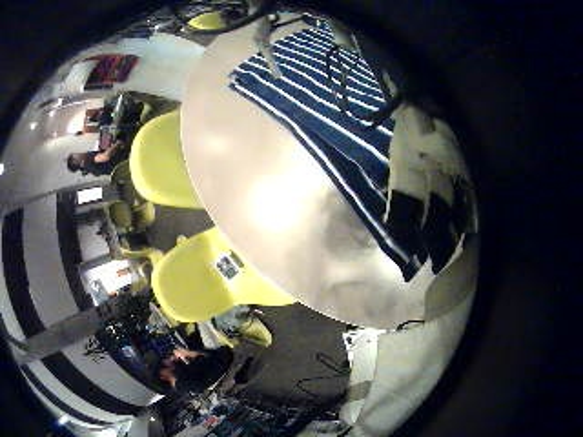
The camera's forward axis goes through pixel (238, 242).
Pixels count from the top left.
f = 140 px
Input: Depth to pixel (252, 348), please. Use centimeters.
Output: The depth is 137.5 centimeters.
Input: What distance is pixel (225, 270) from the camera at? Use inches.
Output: It's roughly 30.9 inches from the lens.
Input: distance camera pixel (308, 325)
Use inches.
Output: Roughly 41.4 inches from the viewpoint.
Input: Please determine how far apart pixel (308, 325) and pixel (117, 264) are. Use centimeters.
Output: About 876.5 centimeters, straight-line.
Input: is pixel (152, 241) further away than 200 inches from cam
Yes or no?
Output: No
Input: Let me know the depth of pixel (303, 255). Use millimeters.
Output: I'd say 206 millimeters.
